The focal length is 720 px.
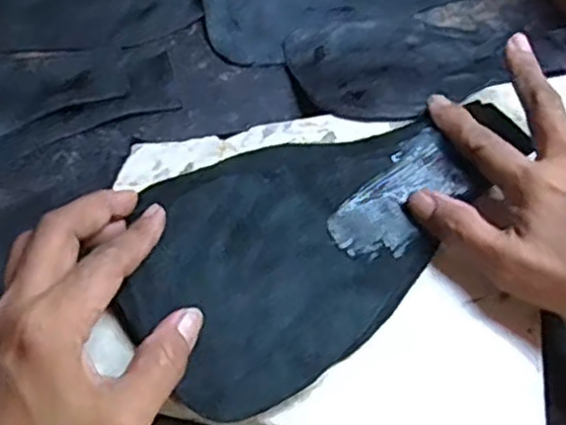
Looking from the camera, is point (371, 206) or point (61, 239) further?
point (371, 206)

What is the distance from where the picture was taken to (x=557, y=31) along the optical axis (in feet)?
1.648

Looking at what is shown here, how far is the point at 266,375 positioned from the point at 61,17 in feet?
0.883

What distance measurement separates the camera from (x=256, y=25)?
468 mm

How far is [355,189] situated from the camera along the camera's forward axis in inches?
14.34

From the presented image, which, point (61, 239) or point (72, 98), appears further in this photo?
point (72, 98)

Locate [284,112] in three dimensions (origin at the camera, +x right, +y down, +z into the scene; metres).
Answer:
(0.001, -0.061, 0.429)

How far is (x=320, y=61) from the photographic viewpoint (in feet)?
1.482

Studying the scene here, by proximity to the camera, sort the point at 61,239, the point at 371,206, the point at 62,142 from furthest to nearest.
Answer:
1. the point at 62,142
2. the point at 371,206
3. the point at 61,239

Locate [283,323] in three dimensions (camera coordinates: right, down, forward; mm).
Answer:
(0, 49, 323)

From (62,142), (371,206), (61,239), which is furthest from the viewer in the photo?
(62,142)

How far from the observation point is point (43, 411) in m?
0.265

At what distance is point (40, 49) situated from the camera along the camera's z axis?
43.0cm

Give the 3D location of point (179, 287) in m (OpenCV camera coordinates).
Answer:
(-0.047, 0.033, 0.327)

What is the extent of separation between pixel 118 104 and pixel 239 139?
3.18 inches

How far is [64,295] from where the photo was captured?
0.281m

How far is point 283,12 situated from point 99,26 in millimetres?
120

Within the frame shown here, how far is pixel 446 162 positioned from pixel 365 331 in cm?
11.4

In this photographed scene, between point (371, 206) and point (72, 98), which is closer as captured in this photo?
point (371, 206)

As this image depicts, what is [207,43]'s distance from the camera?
0.454 m

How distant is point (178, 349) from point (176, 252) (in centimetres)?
5.4

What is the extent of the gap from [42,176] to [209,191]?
0.329 feet

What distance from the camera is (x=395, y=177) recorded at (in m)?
0.373
